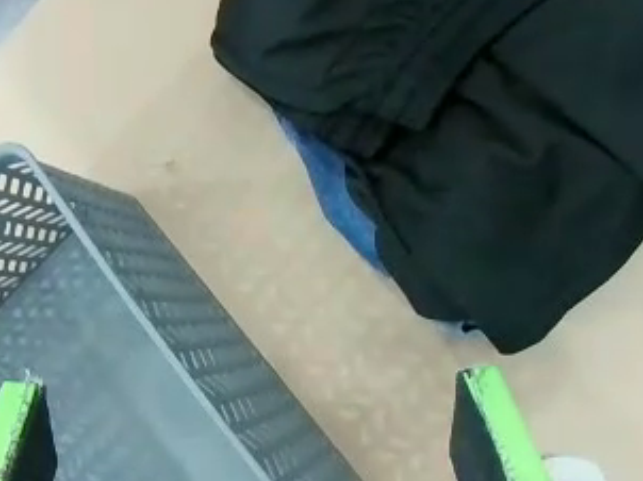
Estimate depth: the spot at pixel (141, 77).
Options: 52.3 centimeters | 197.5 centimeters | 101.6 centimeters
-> 52.3 centimeters
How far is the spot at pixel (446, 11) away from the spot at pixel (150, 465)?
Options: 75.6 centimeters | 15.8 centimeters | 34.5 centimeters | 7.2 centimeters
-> 34.5 centimeters
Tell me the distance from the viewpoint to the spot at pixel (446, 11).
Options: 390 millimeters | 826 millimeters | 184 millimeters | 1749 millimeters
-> 390 millimeters
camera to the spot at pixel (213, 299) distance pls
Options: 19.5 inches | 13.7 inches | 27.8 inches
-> 19.5 inches
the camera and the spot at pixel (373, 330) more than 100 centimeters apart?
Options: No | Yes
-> No
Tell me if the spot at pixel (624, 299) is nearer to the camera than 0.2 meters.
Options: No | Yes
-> No
